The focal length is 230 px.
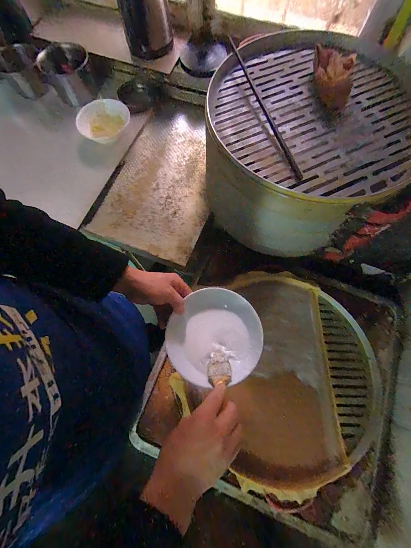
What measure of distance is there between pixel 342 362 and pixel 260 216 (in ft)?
1.401

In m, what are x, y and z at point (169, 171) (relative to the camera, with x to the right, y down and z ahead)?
(-0.114, -0.328, 0.738)

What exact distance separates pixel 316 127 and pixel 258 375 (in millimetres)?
572

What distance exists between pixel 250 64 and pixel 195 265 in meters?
0.497

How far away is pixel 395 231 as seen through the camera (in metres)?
0.531

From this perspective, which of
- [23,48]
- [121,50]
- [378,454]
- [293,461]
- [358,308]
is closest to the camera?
[293,461]

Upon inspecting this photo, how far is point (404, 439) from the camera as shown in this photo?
1.760 ft

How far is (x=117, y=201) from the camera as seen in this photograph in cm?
71.0

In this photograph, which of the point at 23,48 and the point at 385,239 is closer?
the point at 385,239

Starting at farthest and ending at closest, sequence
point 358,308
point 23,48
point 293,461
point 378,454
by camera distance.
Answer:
point 23,48 → point 358,308 → point 378,454 → point 293,461

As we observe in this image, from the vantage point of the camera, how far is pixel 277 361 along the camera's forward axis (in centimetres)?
57.4

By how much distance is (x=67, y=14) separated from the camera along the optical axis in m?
0.834

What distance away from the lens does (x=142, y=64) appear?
0.785 m

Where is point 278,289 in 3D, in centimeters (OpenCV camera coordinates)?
(20.0, 4.4, 63.5)

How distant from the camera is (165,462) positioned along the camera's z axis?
28.6cm

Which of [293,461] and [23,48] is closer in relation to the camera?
[293,461]

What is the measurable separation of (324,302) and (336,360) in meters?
0.150

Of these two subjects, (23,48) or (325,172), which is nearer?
(325,172)

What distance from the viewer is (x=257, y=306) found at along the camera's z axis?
62.7 cm

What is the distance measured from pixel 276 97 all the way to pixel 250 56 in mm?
127

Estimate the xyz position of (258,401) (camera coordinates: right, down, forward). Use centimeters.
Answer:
(12.6, 30.0, 54.1)

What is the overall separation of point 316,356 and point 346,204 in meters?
0.376

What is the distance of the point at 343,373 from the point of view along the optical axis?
577mm
